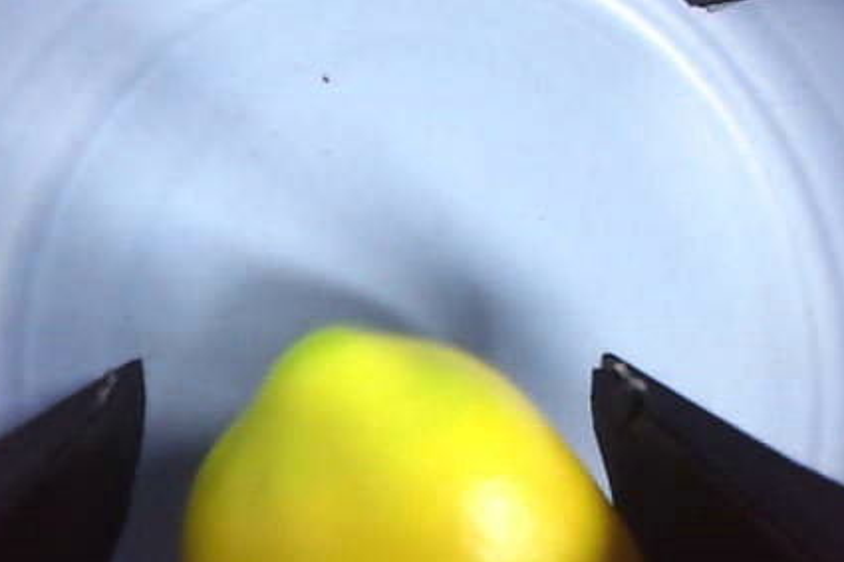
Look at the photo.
How far ahead of the fingertips, in the direction they point, is the plate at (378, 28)? Report lengths in m.
Around 0.055m forward.
State the lateral offset of the plate with respect to the gripper tips. Report lengths in m.
Maybe 0.001m right.
How far left or right should I steer the arm to line up with the lemon? Report lengths in m.
Something like 0.005m right.
